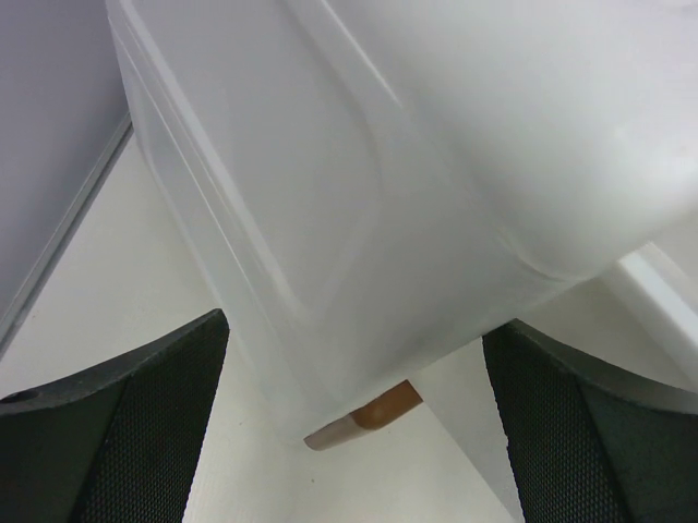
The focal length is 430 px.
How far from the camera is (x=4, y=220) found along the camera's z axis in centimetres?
45.0

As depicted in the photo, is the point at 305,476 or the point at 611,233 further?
the point at 305,476

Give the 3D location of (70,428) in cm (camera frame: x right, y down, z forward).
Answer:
(-5.1, 3.0, 7.6)

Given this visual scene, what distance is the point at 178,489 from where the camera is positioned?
11.4 cm

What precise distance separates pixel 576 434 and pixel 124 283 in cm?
53.1

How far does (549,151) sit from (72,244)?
1.891 feet

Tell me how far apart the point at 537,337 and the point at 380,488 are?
0.45 metres

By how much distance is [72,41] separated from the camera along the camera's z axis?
1.517 ft

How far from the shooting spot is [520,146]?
0.07m

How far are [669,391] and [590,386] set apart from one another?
0.01 metres

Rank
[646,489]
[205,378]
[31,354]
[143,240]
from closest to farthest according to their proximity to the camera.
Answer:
[646,489] → [205,378] → [31,354] → [143,240]

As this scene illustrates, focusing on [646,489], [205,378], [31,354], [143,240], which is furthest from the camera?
[143,240]

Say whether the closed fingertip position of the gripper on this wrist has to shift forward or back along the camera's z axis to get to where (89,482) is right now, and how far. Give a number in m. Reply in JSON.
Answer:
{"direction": "back", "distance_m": 0.069}

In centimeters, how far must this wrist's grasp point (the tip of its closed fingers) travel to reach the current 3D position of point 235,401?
38.3

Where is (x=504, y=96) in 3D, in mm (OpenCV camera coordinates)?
(26, -29, 73)

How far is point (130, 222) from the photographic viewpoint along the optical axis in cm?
54.3

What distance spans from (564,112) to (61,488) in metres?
0.11

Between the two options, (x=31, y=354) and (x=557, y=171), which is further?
(x=31, y=354)

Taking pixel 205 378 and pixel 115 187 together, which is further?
pixel 115 187

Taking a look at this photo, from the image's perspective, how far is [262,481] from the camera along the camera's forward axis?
17.83 inches

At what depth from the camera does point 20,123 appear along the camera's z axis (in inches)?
16.91

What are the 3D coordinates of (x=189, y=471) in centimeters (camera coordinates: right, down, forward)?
(-4.7, 6.0, 12.2)

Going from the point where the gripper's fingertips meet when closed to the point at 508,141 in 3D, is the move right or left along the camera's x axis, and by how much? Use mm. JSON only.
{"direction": "right", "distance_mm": 28}

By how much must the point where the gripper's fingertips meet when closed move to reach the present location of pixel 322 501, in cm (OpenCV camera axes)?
(-3.4, 24.1, 31.1)

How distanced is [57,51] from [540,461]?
1.858ft

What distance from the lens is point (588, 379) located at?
79mm

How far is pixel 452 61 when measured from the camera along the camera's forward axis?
0.08 metres
